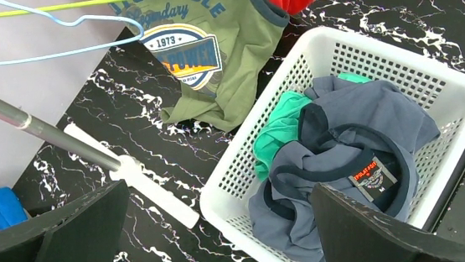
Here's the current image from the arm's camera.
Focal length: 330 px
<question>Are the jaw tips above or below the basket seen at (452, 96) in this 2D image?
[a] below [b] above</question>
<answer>a</answer>
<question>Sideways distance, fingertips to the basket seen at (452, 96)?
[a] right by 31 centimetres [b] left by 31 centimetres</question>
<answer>a</answer>
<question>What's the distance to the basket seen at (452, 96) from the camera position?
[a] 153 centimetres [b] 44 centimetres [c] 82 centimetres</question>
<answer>b</answer>
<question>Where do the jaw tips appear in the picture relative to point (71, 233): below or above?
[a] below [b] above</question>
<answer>b</answer>
